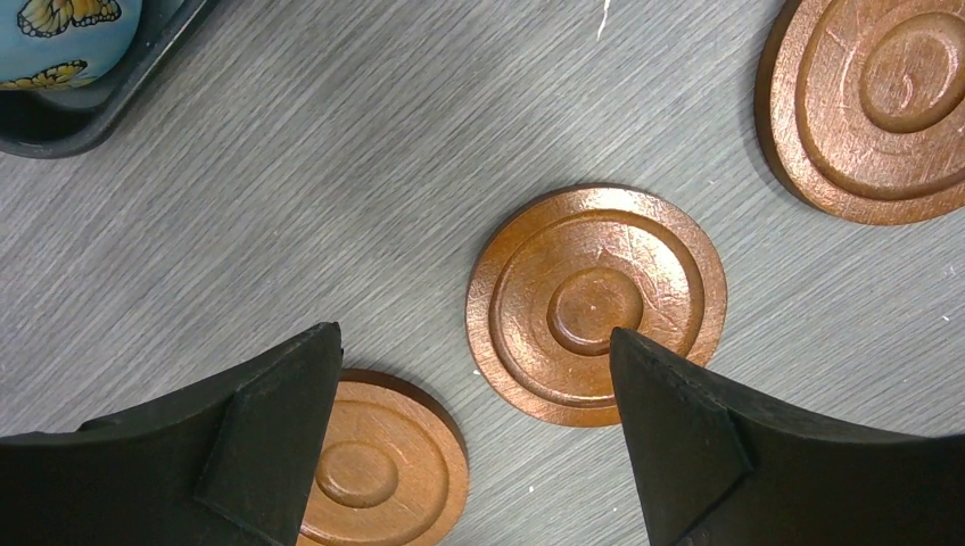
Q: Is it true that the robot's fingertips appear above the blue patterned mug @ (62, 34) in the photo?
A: Nope.
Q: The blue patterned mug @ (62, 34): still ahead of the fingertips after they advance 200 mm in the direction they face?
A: Nope.
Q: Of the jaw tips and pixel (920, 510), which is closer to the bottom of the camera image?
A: Pixel (920, 510).
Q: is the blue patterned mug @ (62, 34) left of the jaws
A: Yep.
